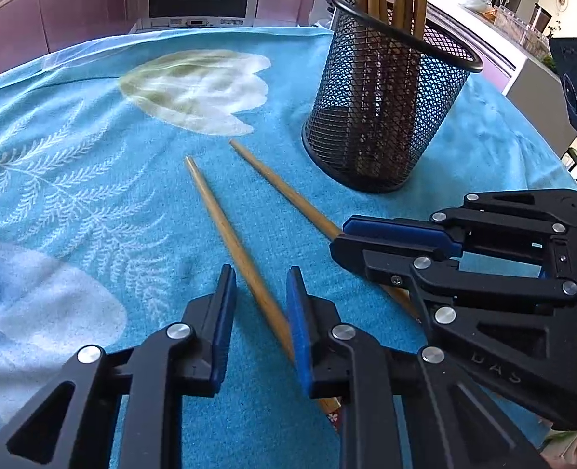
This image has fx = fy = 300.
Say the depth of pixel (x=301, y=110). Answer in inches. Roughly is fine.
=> Around 8 in.
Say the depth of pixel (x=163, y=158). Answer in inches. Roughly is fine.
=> Around 6 in.
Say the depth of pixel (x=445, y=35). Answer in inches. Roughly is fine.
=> Around 6 in.
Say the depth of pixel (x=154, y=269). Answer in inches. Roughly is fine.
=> Around 5 in.
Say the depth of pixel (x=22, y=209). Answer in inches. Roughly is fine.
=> Around 5 in.
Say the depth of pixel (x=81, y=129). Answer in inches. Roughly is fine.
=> Around 6 in.
